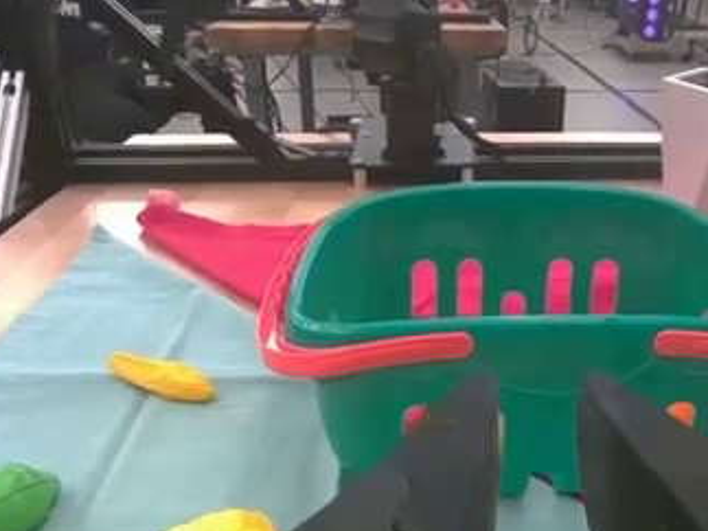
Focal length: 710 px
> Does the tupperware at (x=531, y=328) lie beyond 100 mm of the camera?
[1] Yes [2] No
1
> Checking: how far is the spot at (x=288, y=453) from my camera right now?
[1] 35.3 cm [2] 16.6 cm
1
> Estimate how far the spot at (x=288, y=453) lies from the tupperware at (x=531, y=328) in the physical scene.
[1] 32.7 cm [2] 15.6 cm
2
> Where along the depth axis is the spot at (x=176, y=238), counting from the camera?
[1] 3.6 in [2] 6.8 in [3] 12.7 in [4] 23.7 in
4
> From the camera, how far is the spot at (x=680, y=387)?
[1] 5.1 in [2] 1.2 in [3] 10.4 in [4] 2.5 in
3
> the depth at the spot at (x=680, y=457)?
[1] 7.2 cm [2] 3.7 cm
1
